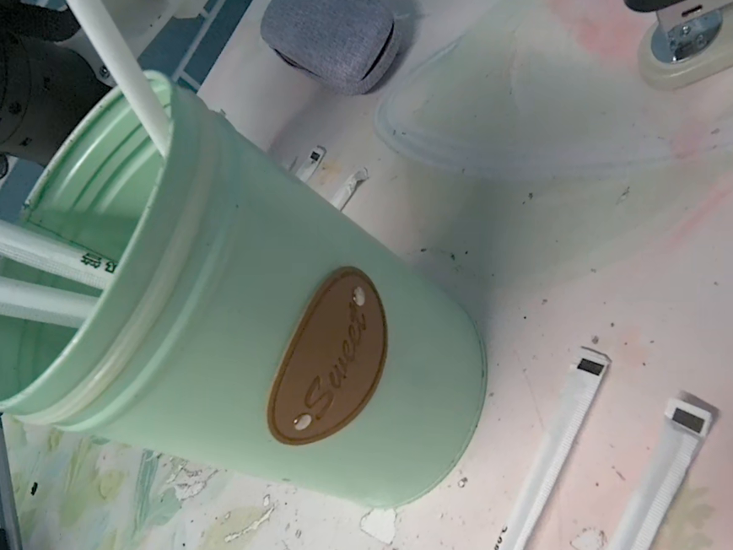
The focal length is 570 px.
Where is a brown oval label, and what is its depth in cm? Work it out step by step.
Pixel: (328, 378)
Edges: (292, 444), (373, 283)
Apparent size = √((373 − 292)² + (444 − 283)²) = 180 px
Actual size ≈ 5.8 cm
Distance = focal length × actual size / apparent size = 570 × 5.8 / 180 = 18.4 cm
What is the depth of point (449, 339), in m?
0.239
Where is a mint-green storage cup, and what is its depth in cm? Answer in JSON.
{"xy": [227, 245], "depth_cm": 15.3}
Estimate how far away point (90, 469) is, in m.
0.445
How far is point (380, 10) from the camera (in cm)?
37.0
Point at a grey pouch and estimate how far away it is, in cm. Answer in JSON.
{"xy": [328, 27], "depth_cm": 39.0}
